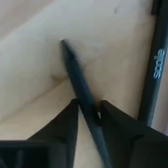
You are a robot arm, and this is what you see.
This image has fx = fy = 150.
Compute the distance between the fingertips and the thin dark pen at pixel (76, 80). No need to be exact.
4 cm
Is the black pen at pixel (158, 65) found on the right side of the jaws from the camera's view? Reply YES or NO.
YES
